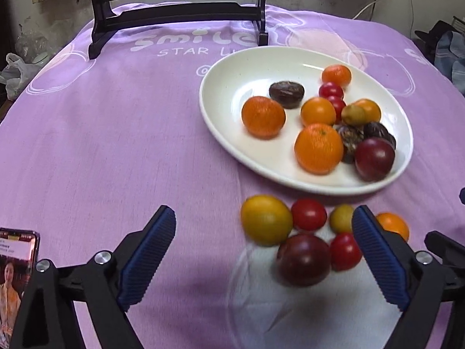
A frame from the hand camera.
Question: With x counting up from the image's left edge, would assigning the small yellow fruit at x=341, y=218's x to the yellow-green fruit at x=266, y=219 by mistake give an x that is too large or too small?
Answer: too large

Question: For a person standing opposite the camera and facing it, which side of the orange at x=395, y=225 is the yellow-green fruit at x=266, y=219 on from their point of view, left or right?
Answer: right

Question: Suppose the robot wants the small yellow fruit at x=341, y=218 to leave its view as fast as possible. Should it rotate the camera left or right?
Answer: left

